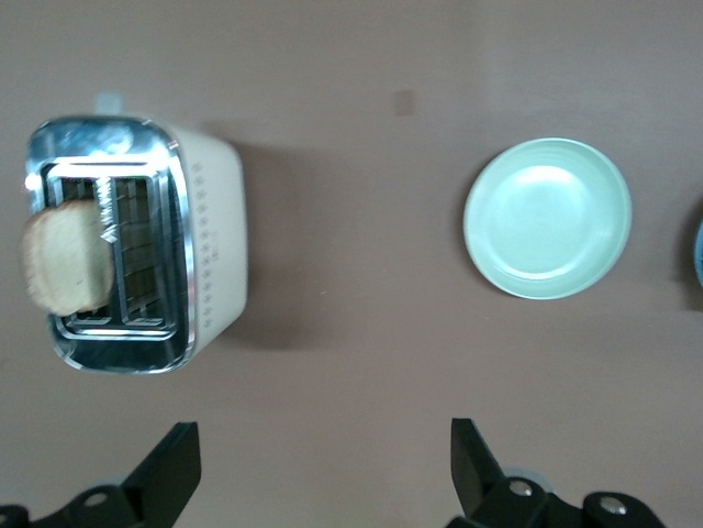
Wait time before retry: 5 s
### To center the gripper on the toaster at [214, 253], go left or right?
left

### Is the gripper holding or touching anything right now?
No, nothing.

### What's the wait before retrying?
The wait before retrying is 5 s.

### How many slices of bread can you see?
There is one slice of bread.

### How far must the end effector move forward until its tips are level with the toaster at [214, 253]?
28.9 centimeters

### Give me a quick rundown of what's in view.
A white toaster with a shiny metal top is on the left, with a slice of bread sticking out of one slot. A pale green plate sits on the right, and part of a blue object shows at the right edge. Two black gripper fingers come in from the bottom, over a plain greyish-brown surface.

### vertical offset, wrist-cam image, gripper line to the toaster at [214, 253]
up: 5.3 centimeters

